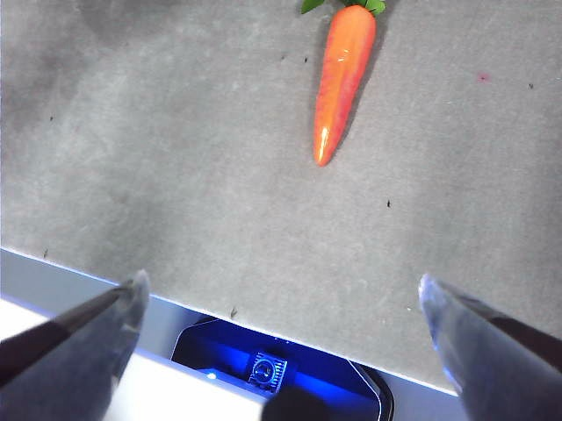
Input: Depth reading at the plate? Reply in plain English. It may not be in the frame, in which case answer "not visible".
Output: not visible
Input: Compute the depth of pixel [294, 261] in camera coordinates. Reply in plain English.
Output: I'd estimate 339 mm.
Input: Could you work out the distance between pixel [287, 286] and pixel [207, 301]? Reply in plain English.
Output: They're about 74 mm apart.
